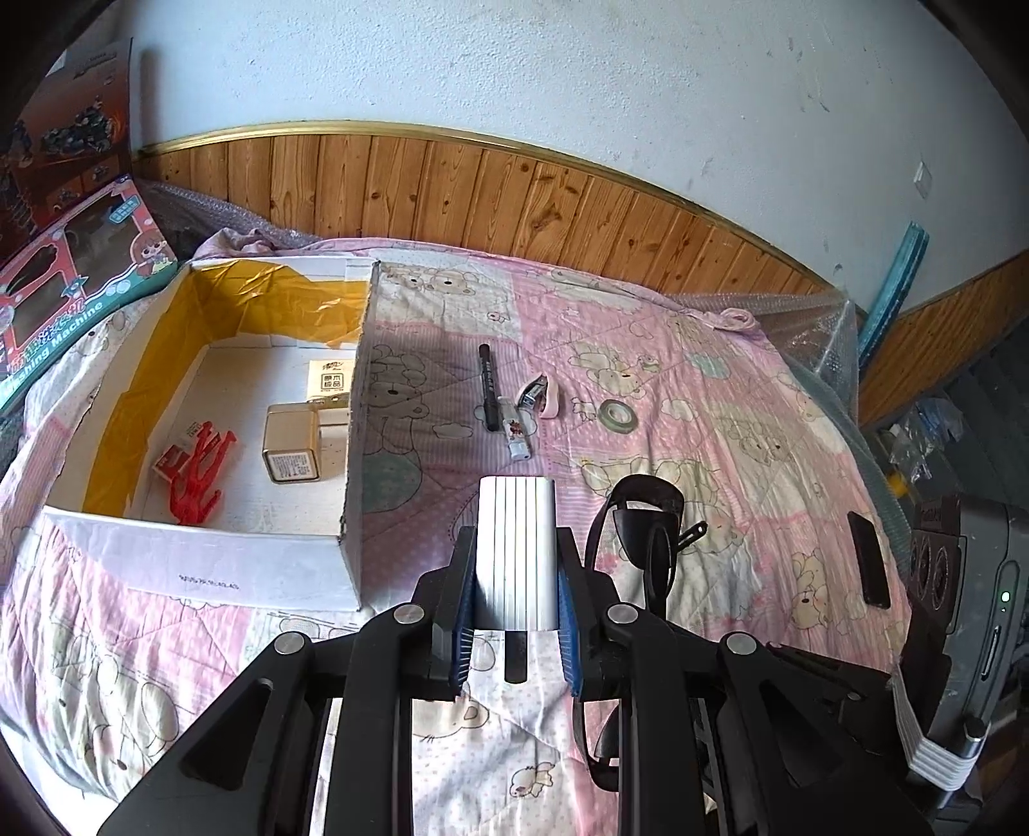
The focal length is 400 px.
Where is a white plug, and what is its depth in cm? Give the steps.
Pixel: (518, 552)
Edge pixels: (476, 553), (555, 553)
Size in pixels = 555 - 476 = 79 px
Real size ≈ 2.0 cm
Distance = focal length * real size / size in pixels = 400 * 2.0 / 79 = 10.1 cm
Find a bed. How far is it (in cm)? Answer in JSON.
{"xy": [739, 411], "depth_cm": 56.6}
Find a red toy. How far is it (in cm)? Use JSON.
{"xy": [199, 476], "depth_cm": 26.2}
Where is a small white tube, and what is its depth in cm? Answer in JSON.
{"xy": [516, 438], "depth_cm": 39.4}
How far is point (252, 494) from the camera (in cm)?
28.4
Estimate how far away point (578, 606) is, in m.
0.080
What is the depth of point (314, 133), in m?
0.435
